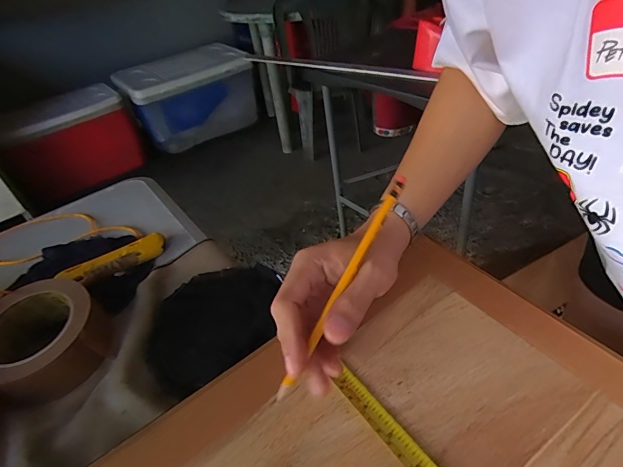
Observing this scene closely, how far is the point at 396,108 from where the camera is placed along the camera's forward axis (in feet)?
4.690

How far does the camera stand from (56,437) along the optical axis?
340 mm

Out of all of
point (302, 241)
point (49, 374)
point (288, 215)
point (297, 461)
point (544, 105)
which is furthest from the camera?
point (288, 215)

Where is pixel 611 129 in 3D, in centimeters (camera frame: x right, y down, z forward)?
(17.2, -6.0, 21.1)

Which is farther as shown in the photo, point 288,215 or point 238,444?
point 288,215

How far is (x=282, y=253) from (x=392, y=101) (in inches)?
28.55

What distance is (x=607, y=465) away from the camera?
234 millimetres

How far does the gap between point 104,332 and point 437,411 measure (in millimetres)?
323

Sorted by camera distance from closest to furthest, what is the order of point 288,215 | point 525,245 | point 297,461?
point 297,461 < point 525,245 < point 288,215

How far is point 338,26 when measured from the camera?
1726 mm

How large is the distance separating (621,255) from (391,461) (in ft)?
0.676

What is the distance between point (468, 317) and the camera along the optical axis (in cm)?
32.4

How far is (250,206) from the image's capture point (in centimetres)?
198.4

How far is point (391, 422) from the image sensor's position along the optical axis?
268 mm

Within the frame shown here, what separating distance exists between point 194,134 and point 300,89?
2.445 feet

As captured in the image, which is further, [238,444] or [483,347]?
[483,347]

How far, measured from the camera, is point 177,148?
224.9 cm

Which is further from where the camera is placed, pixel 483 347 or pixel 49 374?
pixel 49 374

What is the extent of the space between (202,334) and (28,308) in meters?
0.182

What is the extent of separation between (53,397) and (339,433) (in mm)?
281

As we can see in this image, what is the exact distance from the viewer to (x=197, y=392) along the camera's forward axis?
0.305 metres

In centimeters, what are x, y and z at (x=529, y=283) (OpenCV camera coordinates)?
(61.2, 14.1, 104.4)

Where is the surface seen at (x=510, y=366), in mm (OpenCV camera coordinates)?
(154, 103, 289)
